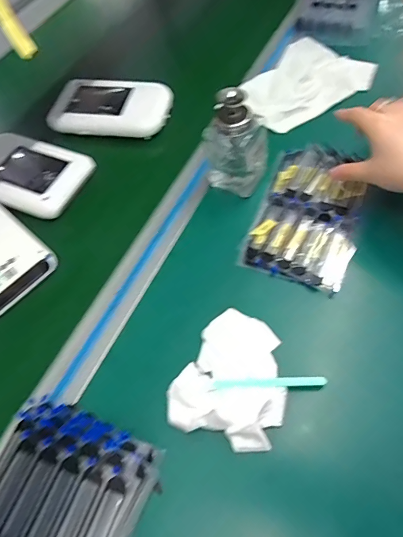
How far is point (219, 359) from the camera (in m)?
0.328
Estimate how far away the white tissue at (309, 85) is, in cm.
55.9
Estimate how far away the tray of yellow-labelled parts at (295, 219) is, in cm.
43.1
